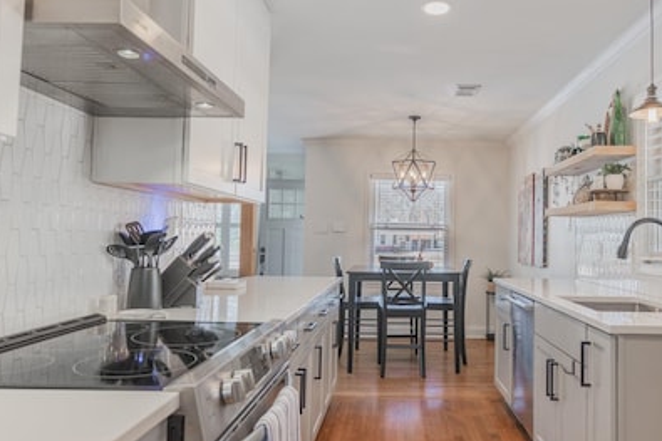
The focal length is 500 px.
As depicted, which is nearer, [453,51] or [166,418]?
[166,418]

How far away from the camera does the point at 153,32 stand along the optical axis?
1327mm

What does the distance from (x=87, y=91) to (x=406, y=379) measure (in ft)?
10.8

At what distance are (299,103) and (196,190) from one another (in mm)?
2861

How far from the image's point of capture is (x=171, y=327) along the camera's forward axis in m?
1.68

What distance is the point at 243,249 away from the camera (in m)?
4.32

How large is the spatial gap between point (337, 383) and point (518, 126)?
3.23 meters

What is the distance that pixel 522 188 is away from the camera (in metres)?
5.17

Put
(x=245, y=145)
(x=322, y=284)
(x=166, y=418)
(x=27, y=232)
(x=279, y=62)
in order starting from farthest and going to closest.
1. (x=279, y=62)
2. (x=322, y=284)
3. (x=245, y=145)
4. (x=27, y=232)
5. (x=166, y=418)

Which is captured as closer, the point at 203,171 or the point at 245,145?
the point at 203,171

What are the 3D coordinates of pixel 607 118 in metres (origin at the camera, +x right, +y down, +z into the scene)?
(1.71, -0.63, 2.87)

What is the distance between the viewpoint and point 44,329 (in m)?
1.64

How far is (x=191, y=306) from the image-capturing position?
2.12 m

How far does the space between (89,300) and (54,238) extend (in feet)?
0.95

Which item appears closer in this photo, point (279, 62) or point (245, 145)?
point (245, 145)

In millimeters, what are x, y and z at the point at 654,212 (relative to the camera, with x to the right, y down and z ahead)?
(1743, -46, 2468)

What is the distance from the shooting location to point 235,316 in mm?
1850

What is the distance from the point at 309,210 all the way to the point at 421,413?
3373 mm

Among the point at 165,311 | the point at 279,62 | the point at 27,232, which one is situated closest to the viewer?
the point at 27,232

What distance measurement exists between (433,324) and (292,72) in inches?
132

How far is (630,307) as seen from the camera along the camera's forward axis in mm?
2400

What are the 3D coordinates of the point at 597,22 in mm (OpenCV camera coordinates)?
(1512, -1123, 2650)

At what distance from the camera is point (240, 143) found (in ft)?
8.04
